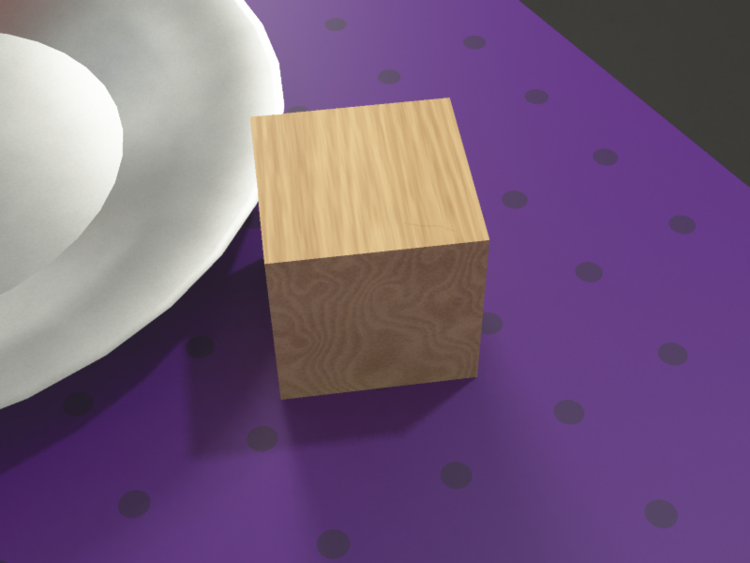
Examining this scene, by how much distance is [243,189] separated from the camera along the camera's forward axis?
334 millimetres

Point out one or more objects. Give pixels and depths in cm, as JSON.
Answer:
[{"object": "block", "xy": [370, 247], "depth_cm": 27.3}]

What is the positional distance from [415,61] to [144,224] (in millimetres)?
122

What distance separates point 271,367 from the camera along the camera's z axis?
317 mm

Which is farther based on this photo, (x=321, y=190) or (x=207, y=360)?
(x=207, y=360)

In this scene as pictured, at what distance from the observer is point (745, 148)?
4.713ft

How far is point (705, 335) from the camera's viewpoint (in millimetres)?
323

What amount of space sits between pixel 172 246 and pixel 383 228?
0.076 meters

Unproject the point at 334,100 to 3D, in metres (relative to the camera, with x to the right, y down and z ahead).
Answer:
(-0.014, -0.061, 0.392)

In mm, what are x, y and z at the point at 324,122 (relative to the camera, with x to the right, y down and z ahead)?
(-13, -42, 303)

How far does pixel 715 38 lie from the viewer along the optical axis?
5.206 ft

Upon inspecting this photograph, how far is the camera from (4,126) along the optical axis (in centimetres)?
37.9

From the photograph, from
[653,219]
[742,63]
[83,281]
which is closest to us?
[83,281]

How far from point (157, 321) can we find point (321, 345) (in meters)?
0.058

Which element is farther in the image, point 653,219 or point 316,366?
point 653,219

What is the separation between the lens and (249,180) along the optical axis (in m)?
0.336

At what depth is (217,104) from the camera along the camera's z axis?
14.50 inches

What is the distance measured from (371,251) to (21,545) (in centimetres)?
11.1
